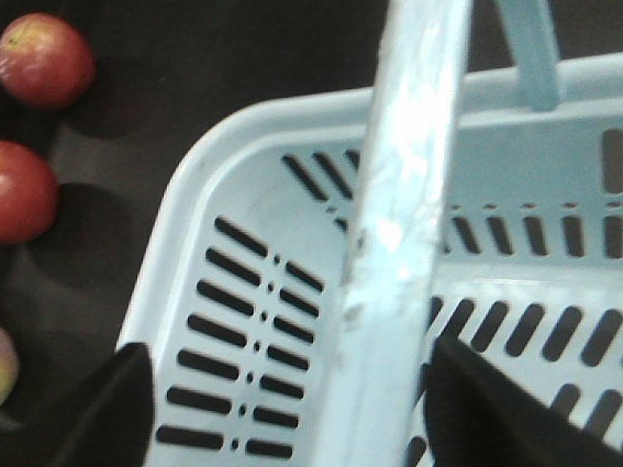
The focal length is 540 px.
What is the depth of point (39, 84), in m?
0.54
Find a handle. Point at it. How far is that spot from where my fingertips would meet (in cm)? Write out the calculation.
Where the fingertips would meet: at (292, 376), depth ≈ 12.0 cm
Handle: at (391, 221), depth ≈ 9.7 cm
Forward = object depth - fingertip depth = 9.7 - 12.0 = -2.3 cm
Right of the fingertips ≈ 1.7 cm
Down from the fingertips ≈ -3.3 cm
Total distance = √(forward² + right² + down²) = √((-2.3)² + 1.7² + (-3.3)²) = 4.4 cm
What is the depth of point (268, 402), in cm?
27.9
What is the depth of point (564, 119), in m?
0.18
